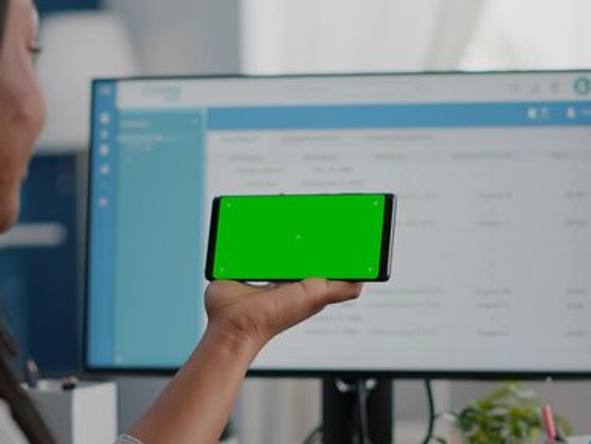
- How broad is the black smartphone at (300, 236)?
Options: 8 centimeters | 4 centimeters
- 8 centimeters
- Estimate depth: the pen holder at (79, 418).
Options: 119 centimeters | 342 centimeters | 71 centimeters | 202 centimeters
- 202 centimeters
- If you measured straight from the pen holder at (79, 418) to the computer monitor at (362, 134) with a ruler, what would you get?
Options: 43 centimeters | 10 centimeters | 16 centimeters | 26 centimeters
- 43 centimeters
